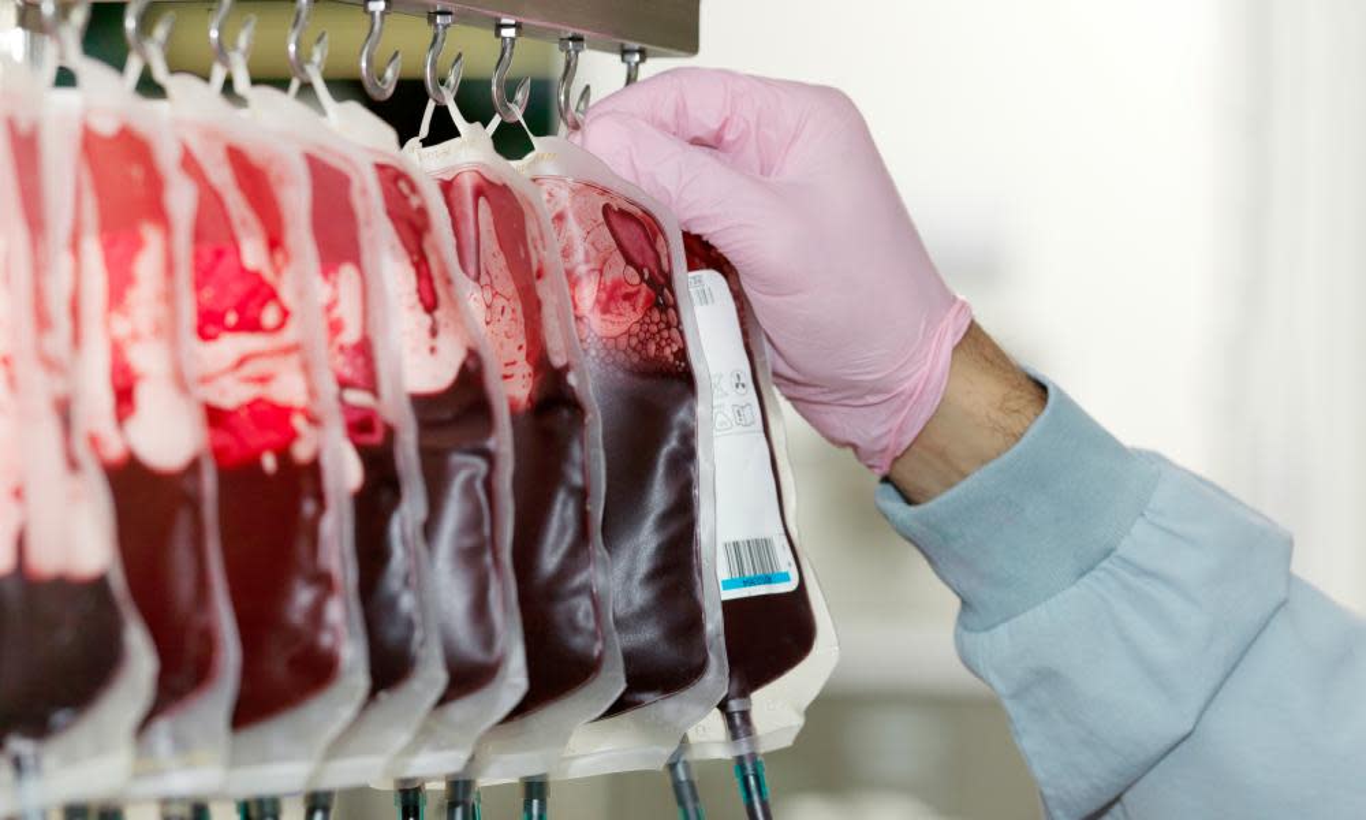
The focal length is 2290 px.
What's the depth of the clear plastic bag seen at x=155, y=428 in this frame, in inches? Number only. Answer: 22.6
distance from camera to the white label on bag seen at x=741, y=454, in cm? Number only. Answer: 71.2
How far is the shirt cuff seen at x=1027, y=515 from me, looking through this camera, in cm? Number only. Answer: 83.0
